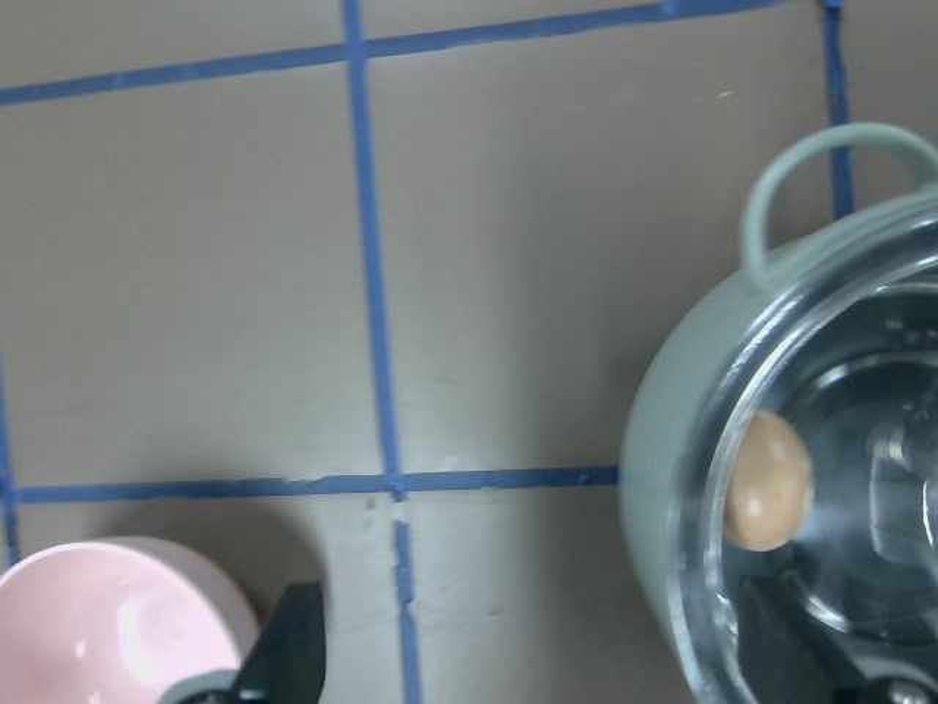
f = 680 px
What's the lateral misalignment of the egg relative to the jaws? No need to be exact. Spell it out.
twelve centimetres to the right

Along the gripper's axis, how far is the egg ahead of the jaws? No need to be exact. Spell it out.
fourteen centimetres

